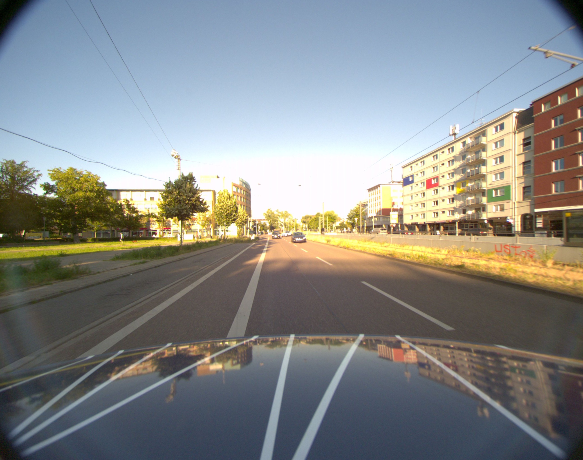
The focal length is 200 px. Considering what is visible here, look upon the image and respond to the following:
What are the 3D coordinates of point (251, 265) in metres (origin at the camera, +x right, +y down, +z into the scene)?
(-2.11, 1.69, 10.40)

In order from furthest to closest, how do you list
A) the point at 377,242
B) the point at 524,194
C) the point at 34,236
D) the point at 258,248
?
the point at 34,236 > the point at 524,194 > the point at 258,248 > the point at 377,242

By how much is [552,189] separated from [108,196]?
7611 cm

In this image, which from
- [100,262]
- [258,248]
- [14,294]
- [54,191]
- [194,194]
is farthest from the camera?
[54,191]

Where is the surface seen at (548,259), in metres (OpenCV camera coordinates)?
(9.06, 0.95, 7.25)

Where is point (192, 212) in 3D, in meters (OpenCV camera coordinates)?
(-7.94, -1.55, 16.20)

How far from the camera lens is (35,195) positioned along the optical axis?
35141 millimetres

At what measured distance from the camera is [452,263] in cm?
858

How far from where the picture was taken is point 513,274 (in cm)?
576

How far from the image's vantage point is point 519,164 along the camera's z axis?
109 feet

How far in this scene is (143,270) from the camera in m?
8.77

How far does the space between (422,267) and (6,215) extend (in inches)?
2366

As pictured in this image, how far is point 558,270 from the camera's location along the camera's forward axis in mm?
6792

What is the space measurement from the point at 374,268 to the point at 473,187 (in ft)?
150

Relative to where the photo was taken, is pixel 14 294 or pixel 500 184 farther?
pixel 500 184

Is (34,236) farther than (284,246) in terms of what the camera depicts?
Yes

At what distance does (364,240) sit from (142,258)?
18589 mm

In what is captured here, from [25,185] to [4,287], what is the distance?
154 feet

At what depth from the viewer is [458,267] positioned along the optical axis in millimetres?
7704

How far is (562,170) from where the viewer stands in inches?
1110

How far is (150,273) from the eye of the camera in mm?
8667

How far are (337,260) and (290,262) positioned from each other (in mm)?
2510

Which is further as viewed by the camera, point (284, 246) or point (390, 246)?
point (284, 246)
